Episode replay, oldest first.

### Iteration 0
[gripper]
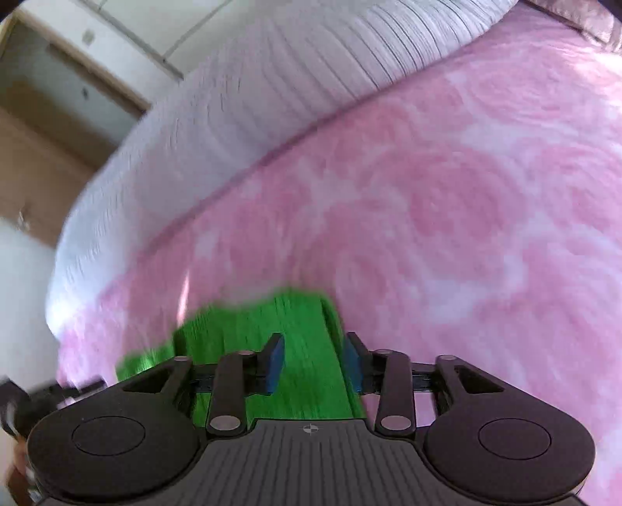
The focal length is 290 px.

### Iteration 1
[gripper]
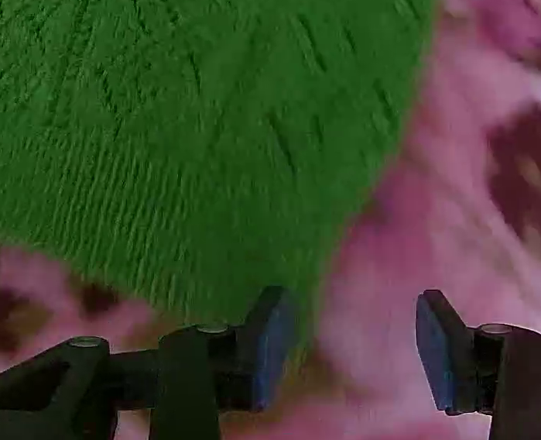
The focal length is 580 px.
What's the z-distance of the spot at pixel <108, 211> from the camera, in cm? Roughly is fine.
Approx. 21 cm.
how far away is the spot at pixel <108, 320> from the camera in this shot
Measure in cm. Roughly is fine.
Approx. 20 cm.
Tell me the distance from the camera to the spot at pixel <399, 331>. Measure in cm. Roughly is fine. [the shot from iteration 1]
Approx. 19 cm.
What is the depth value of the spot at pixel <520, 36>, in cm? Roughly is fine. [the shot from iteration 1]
Approx. 20 cm.
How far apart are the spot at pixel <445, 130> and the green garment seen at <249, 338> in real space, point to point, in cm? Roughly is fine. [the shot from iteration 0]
Approx. 25 cm.
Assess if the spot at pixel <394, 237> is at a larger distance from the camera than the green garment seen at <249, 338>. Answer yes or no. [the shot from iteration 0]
No.
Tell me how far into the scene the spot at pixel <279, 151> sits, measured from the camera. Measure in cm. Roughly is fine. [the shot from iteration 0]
Approx. 34 cm.
